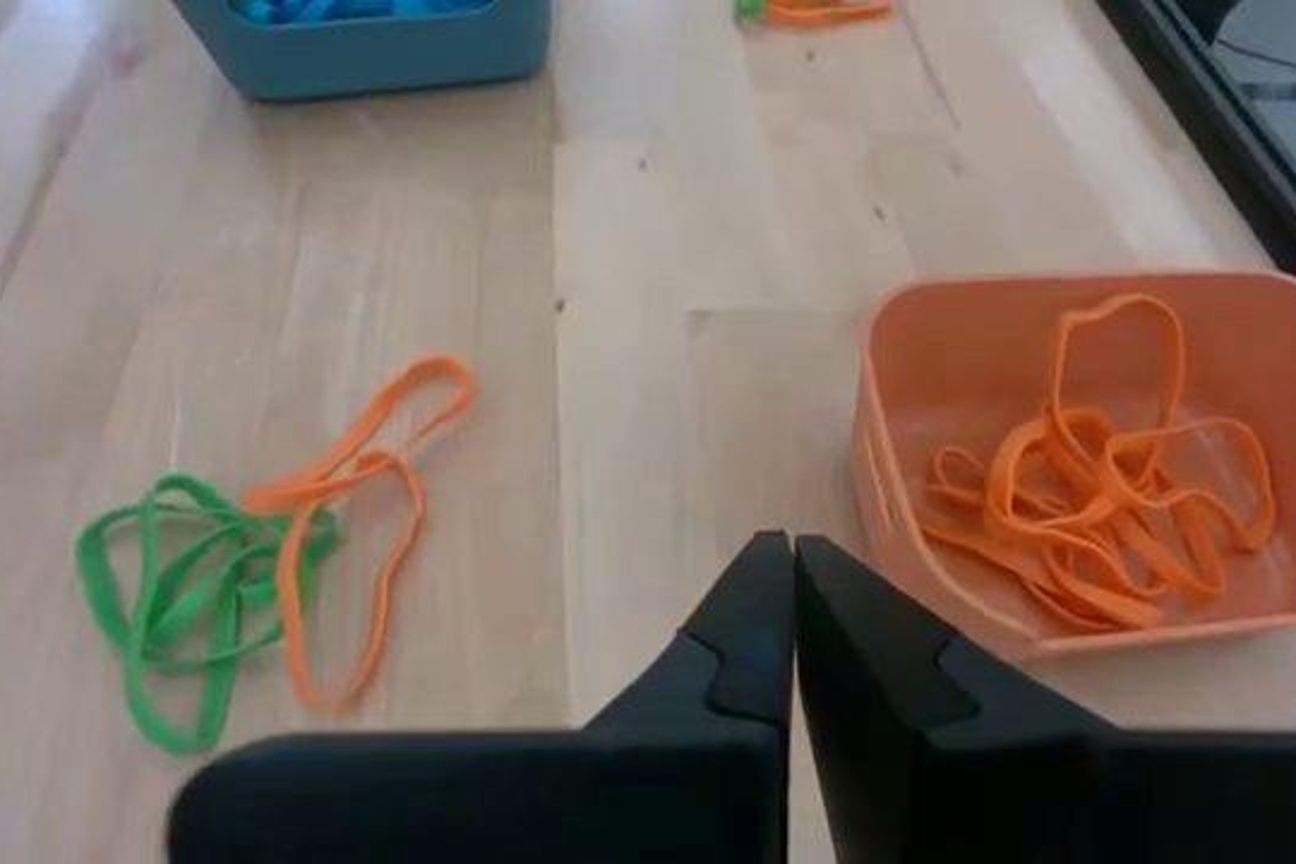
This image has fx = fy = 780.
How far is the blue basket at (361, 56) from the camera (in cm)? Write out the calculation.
Actual size ≈ 13.2 cm
Edge pixels: (207, 50), (546, 50)
Apparent size = 546 - 207 = 339 px
Distance from the camera = focal length × actual size / apparent size = 780 × 13.2 / 339 = 30.4 cm
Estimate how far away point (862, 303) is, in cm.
29.5
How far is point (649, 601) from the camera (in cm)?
22.6
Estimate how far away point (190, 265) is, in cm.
27.7
